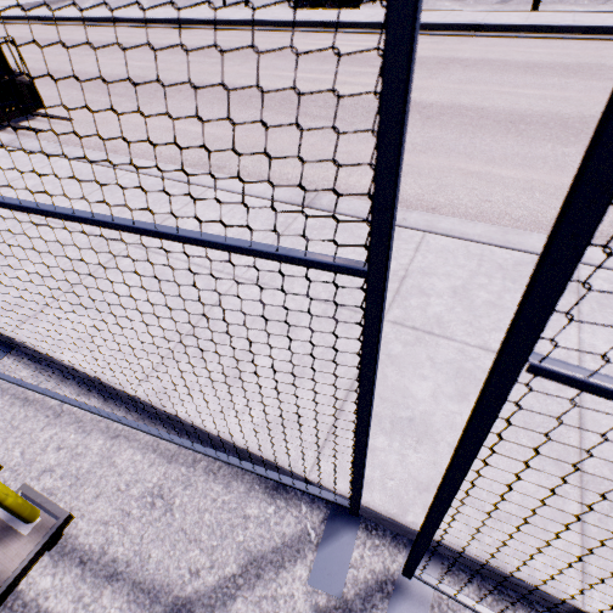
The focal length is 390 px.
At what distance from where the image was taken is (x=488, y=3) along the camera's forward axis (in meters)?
17.8

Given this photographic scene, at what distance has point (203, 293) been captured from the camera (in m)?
3.14

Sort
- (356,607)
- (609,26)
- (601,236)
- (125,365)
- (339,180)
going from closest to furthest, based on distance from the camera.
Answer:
(356,607)
(125,365)
(601,236)
(339,180)
(609,26)

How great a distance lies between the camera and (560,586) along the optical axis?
1.66 metres

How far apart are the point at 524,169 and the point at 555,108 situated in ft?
8.83

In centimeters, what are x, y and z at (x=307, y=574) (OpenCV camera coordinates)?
(0, 126, 186)

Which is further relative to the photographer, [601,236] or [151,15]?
[151,15]

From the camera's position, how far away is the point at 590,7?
51.1 ft

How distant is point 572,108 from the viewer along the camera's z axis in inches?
259

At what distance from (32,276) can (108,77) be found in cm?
894

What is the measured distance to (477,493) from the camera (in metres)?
1.94

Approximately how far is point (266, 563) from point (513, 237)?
316 cm

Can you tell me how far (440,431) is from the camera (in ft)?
7.18

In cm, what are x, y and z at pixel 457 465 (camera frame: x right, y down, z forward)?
(40, 42, 103)

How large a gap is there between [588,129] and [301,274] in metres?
5.65

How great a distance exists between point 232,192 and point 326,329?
2.35m

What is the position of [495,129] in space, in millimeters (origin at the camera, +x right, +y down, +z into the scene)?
(2984, -2795, 6076)

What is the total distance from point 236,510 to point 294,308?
141cm

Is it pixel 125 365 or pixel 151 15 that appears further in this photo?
pixel 151 15

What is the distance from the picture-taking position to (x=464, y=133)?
6.03 meters

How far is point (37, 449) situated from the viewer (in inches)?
94.1

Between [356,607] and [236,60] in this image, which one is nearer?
[356,607]

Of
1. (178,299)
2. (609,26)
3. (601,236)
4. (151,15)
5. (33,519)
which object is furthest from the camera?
(151,15)
